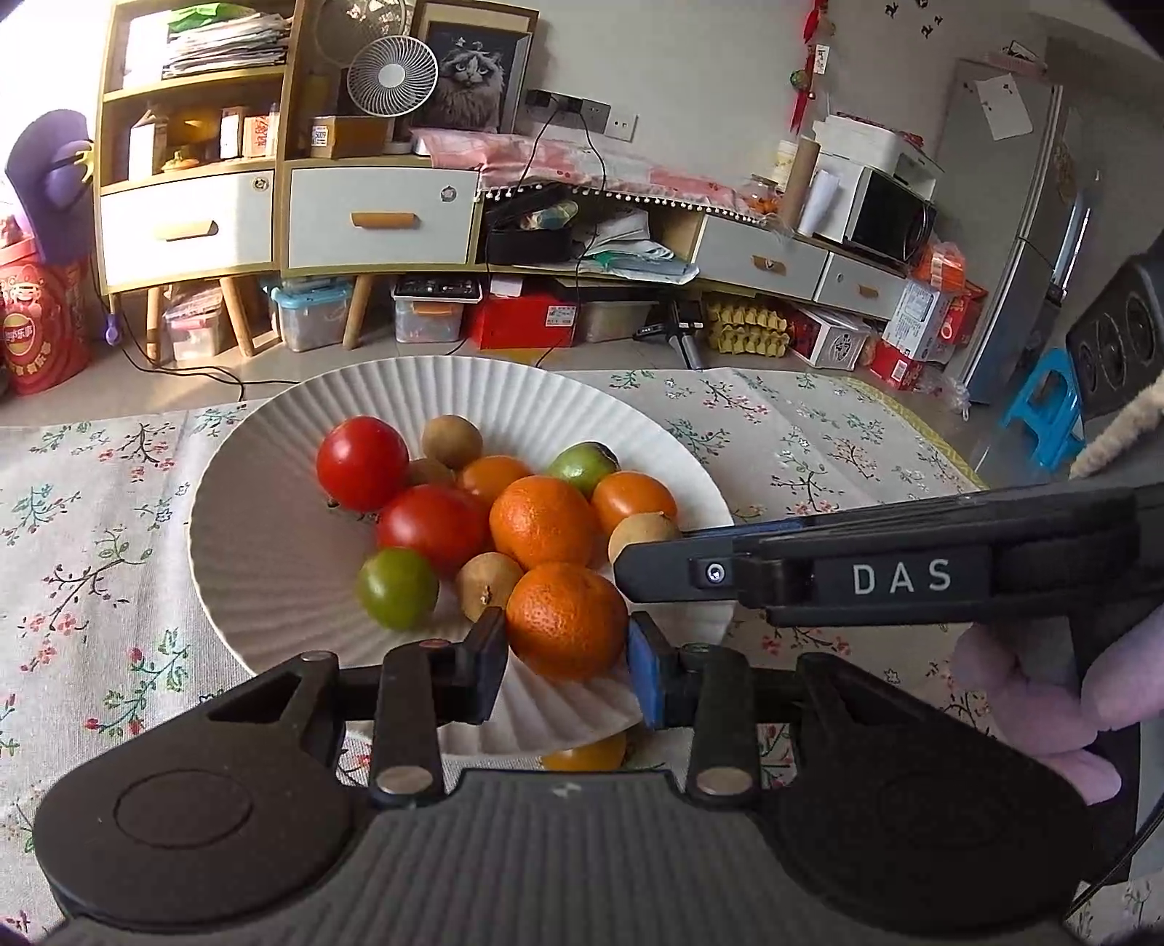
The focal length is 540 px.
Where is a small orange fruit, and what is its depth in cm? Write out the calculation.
Pixel: (564, 612)
Endpoints: (567, 563), (567, 680)
Size in the image = 680 − 563 = 117 px
Actual size ≈ 3.2 cm
Depth = focal length × actual size / size in the image = 540 × 3.2 / 117 = 14.8 cm
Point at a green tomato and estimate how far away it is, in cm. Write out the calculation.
Pixel: (398, 586)
Endpoints: (374, 555), (421, 620)
Size in the image = √((421 − 374)² + (620 − 555)²) = 80 px
Actual size ≈ 2.6 cm
Depth = focal length × actual size / size in the image = 540 × 2.6 / 80 = 17.6 cm
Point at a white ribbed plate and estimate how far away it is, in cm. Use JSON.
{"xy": [276, 559], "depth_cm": 17.2}
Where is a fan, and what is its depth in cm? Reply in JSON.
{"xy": [393, 70], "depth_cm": 77.7}
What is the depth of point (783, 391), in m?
0.434
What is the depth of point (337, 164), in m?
0.767
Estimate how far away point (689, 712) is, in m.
0.098
